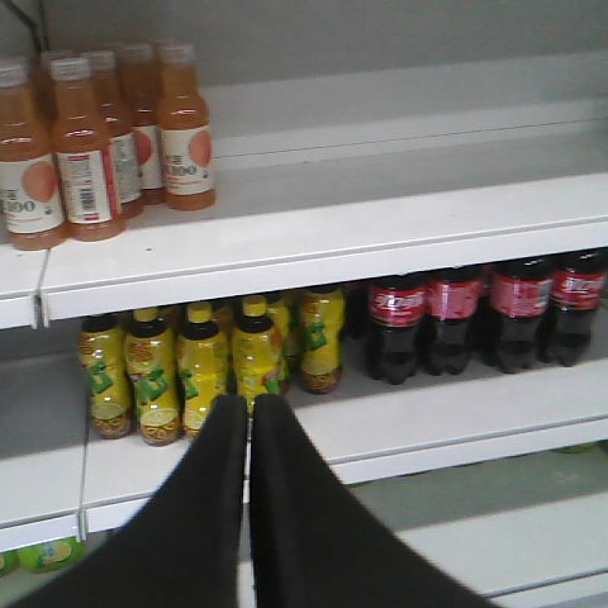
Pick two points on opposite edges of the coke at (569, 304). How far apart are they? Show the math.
Physical size ≈ 6.6 cm
Opposite edges: (550, 300), (595, 311)
Apparent size = √((595 − 550)² + (311 − 300)²) = 46 px
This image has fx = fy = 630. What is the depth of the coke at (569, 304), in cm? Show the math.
Depth = focal length × physical size ÷ apparent size = 630 × 6.6 ÷ 46 = 90.4 cm
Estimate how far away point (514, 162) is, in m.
0.914
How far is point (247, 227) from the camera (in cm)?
75.2
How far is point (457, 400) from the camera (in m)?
0.911
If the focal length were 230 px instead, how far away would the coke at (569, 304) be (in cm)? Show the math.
Depth = focal length × physical size ÷ apparent size = 230 × 6.6 ÷ 46 = 33.0 cm
